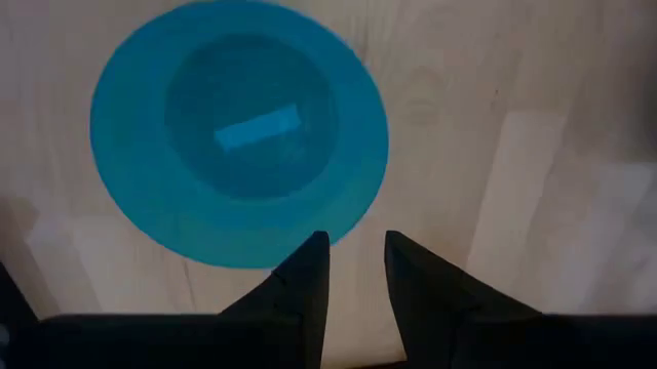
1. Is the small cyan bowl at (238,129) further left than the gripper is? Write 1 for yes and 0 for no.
1
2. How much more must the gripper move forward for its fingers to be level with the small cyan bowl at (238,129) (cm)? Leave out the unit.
7.8
